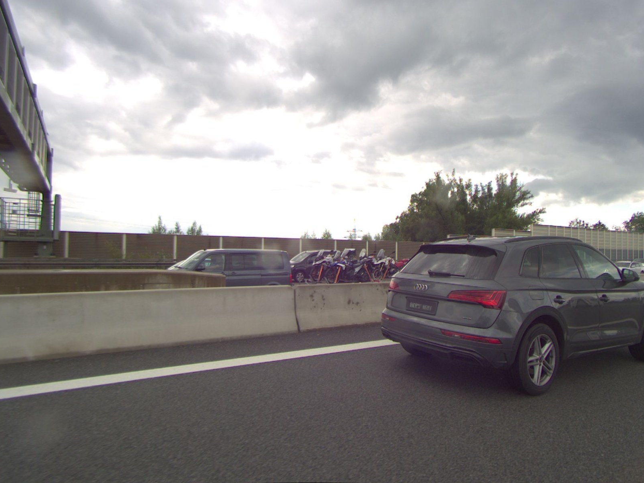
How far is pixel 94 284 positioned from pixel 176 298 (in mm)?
1850

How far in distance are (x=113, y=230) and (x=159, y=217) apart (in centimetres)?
1913

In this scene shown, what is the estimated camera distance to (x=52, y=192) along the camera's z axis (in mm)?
27051

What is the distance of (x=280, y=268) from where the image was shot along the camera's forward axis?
14.5m

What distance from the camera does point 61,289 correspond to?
6448mm

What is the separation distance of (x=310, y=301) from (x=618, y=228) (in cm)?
8534

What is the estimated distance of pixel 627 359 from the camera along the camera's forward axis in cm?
572

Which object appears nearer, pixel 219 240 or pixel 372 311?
pixel 372 311

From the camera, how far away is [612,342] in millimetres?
6635

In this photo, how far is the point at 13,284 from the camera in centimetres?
613

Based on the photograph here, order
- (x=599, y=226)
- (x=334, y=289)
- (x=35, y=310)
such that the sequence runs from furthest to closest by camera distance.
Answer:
1. (x=599, y=226)
2. (x=35, y=310)
3. (x=334, y=289)

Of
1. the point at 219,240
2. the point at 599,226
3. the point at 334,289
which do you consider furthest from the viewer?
the point at 599,226

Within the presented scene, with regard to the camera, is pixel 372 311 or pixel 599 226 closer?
pixel 372 311

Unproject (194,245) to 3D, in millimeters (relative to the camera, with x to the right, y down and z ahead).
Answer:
(-11315, 368, 34977)

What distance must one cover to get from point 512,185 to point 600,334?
3192 inches

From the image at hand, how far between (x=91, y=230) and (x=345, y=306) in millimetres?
33643

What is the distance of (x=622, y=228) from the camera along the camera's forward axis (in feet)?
234

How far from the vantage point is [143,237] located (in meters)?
33.0

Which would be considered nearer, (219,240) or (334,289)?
(334,289)

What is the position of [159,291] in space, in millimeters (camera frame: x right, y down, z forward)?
(-2430, 711, 5858)

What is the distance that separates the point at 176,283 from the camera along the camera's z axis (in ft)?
24.4

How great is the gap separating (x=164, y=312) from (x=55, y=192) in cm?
2677

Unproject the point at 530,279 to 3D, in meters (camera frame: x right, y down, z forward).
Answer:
(2.21, 0.38, 4.25)
